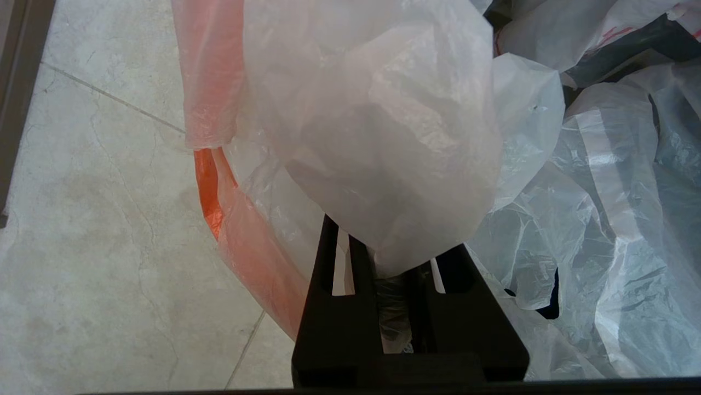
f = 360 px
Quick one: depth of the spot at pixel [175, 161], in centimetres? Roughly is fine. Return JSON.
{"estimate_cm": 35}
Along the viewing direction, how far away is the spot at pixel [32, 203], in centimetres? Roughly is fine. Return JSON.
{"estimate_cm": 39}
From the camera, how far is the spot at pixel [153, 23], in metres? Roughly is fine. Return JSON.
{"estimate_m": 0.32}
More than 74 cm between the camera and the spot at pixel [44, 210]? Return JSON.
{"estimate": false}
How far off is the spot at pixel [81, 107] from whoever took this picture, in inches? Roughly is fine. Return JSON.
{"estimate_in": 14}
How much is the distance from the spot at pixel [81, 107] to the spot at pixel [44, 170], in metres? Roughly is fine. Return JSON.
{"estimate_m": 0.09}
